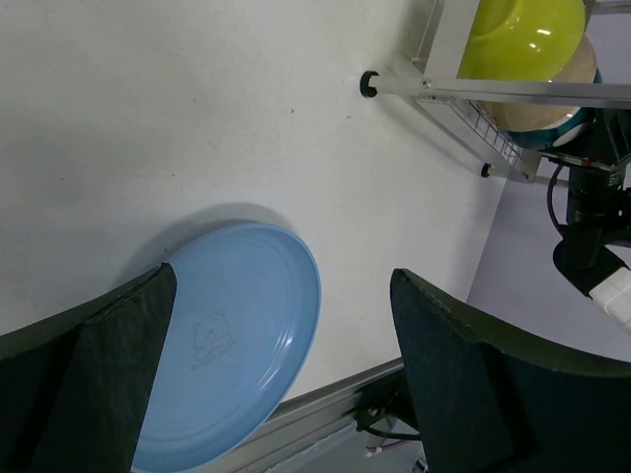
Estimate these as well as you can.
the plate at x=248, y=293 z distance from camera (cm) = 33.4
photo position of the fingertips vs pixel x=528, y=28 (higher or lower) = lower
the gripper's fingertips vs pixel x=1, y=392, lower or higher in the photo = higher
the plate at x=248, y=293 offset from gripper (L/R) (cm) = left 3.4
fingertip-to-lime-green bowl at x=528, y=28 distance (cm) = 28.7
